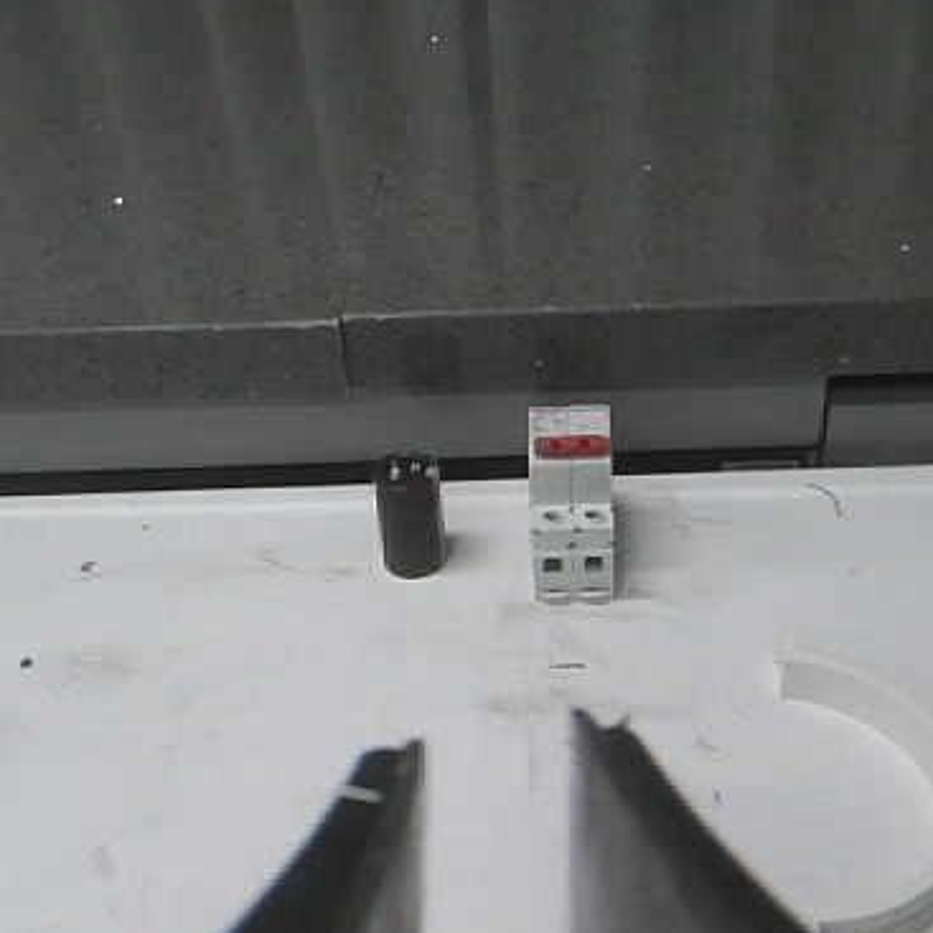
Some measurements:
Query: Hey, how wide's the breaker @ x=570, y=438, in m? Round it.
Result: ~0.03 metres
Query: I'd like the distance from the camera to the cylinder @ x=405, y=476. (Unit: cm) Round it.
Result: ~54 centimetres
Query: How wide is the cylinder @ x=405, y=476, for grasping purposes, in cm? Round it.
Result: ~3 centimetres
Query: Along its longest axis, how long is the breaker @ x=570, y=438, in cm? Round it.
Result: ~9 centimetres
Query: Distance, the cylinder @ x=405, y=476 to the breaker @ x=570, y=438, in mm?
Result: ~76 millimetres
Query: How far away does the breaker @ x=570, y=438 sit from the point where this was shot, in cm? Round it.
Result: ~52 centimetres
